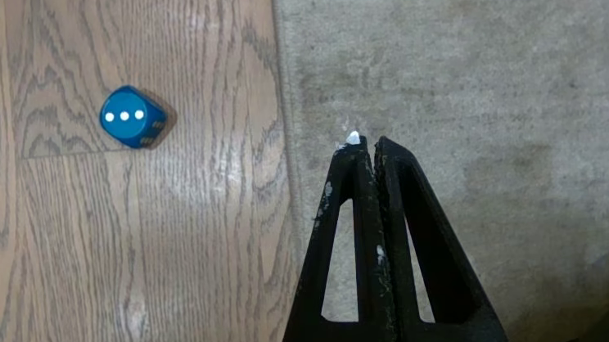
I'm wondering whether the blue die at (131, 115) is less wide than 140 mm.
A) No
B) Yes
B
